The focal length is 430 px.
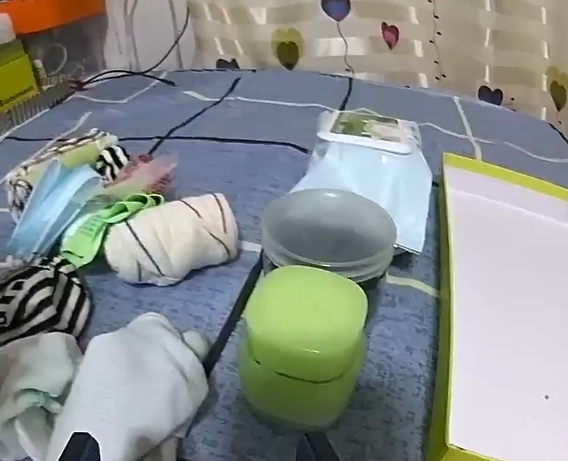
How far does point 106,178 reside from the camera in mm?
334

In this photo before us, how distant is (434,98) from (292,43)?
24.2cm

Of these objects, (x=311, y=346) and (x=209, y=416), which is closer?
(x=311, y=346)

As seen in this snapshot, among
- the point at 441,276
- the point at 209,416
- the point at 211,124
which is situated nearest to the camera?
the point at 209,416

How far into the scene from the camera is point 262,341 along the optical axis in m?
0.16

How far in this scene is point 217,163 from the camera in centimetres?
40.2

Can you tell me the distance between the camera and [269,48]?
707 millimetres

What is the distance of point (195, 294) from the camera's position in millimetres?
257

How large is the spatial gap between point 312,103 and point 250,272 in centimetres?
34.5

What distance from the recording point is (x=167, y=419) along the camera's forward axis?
156 millimetres

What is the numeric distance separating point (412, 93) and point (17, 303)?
0.59m

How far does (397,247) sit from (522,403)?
115 mm

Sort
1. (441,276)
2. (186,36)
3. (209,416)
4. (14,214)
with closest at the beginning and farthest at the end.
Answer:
1. (209,416)
2. (441,276)
3. (14,214)
4. (186,36)

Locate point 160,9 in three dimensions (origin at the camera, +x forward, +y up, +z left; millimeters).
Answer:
(785, 467, 220)

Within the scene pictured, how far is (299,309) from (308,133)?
12.60 inches

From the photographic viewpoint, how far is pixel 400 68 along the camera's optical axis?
70.5 centimetres

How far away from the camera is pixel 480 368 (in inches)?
8.50

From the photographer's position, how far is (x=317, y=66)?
68.3 cm

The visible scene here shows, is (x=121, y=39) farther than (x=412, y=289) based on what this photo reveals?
Yes

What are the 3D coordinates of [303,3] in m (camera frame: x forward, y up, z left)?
(0.639, 0.373, -0.049)

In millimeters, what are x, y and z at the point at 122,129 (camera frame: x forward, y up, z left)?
(492, 129, 188)

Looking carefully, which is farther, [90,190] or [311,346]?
[90,190]
